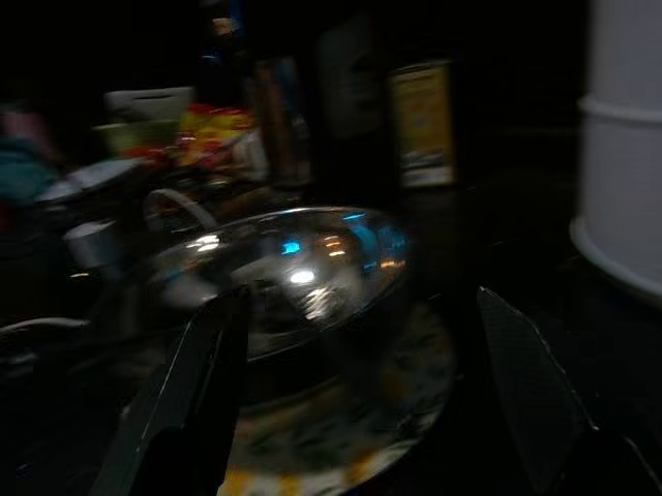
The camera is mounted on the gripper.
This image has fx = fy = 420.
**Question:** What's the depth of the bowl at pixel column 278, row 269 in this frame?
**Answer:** The depth is 0.254 meters.

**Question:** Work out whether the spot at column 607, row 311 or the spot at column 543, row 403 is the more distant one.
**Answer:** The spot at column 607, row 311 is deeper.

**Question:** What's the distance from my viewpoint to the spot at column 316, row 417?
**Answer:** Maybe 0.199 meters.

